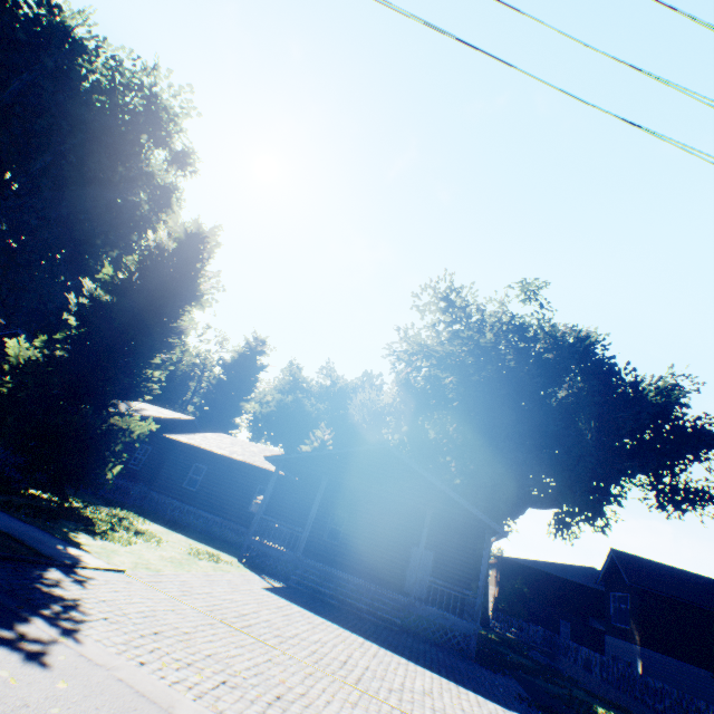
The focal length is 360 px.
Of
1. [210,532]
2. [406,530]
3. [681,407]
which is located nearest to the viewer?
[406,530]

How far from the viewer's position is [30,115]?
23.2 metres

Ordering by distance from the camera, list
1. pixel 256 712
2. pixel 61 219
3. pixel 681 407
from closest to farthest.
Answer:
pixel 256 712 < pixel 61 219 < pixel 681 407

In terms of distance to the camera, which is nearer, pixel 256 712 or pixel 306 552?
pixel 256 712

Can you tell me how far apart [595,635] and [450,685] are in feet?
152

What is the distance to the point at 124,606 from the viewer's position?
5.96m

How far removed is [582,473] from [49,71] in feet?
166

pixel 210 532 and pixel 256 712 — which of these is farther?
pixel 210 532

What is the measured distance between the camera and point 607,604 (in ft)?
90.1

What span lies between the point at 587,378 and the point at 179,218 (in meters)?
34.0

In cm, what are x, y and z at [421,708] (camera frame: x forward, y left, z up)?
(652, -117, -643)

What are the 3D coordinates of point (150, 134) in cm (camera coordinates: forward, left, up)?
(3903, 2263, 2433)

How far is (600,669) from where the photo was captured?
21719mm

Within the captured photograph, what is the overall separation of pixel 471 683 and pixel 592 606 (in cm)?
4485

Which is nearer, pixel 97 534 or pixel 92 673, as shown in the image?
pixel 92 673

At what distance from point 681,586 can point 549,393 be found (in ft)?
49.6

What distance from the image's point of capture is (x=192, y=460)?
949 inches

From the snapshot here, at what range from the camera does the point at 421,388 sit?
30.7 metres

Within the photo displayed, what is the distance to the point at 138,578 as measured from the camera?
8.02 metres

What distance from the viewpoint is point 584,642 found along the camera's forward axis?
1577 inches

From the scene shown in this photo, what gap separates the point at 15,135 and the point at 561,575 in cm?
6707

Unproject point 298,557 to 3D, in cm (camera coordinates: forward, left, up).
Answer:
(1537, 252, -862)

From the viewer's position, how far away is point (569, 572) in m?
43.5
